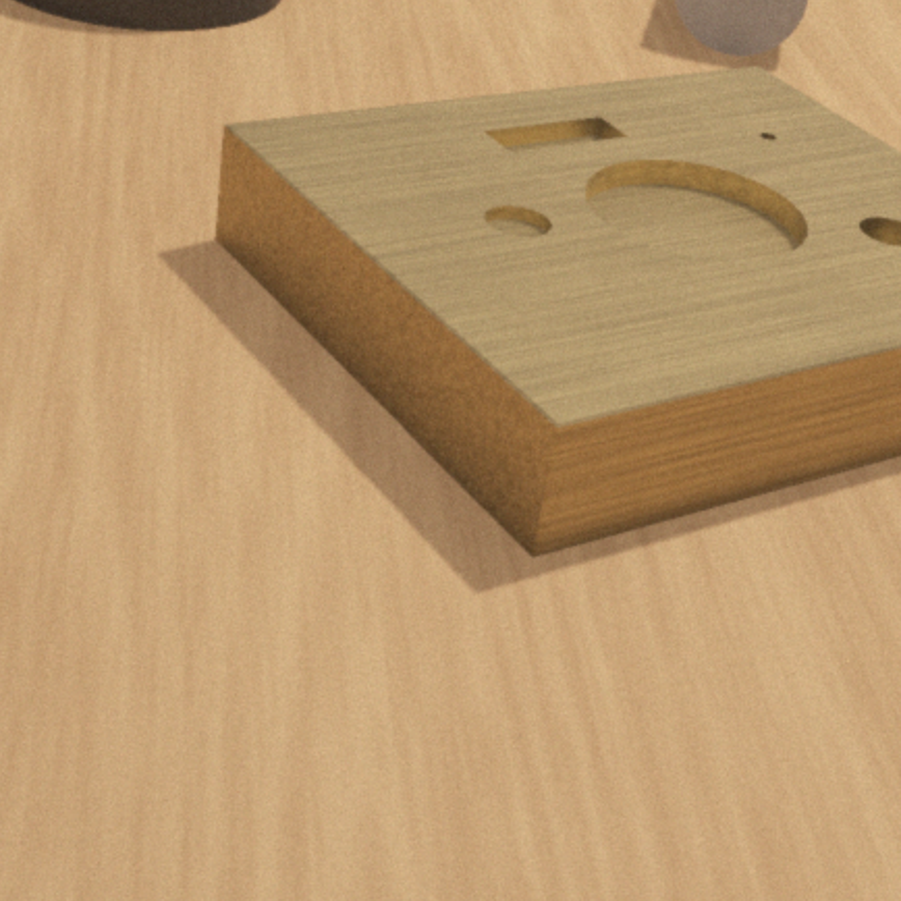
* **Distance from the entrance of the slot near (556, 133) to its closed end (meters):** 0.005
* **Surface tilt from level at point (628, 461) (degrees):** 90
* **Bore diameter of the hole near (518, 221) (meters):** 0.015
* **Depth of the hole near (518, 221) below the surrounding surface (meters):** 0.003
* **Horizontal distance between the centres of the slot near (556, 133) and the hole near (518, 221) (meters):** 0.052
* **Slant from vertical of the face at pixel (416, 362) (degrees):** 0
